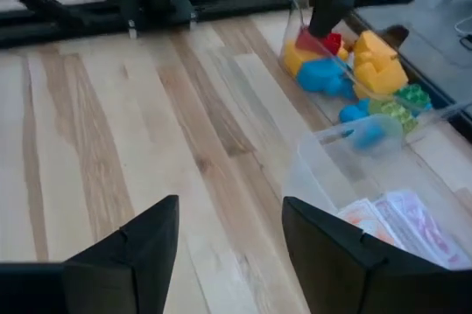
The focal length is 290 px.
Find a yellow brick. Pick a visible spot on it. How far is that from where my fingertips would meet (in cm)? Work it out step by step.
Where the fingertips would meet: at (232, 207), depth ≈ 10.9 cm
Yellow brick: at (295, 56), depth ≈ 44.8 cm
Forward = object depth - fingertip depth = 44.8 - 10.9 = 33.9 cm
Right of the fingertips ≈ 13.3 cm
Down from the fingertips ≈ -18.0 cm
Total distance = sqrt(forward^2 + right^2 + down^2) = sqrt(33.9^2 + 13.3^2 + (-18.0)^2) = 40.6 cm
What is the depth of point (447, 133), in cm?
43.0
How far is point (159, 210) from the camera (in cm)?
9.0
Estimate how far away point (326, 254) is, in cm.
7.4
